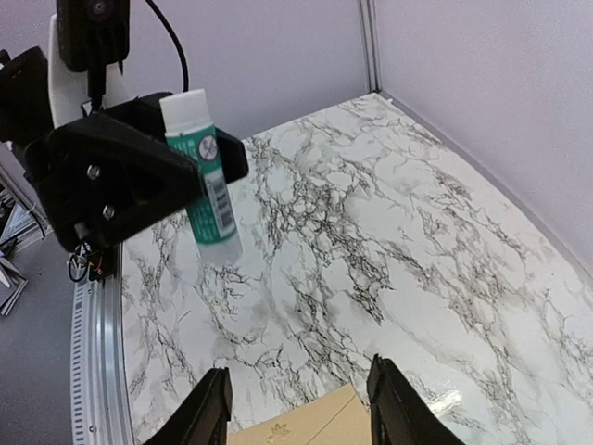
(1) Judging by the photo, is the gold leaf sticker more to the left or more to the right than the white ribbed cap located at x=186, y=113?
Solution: right
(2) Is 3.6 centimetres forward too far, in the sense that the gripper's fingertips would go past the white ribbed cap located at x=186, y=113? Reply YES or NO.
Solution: NO
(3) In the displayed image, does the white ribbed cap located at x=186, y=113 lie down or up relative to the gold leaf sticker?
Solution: up
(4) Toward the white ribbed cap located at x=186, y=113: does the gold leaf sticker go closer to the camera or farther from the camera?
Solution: closer
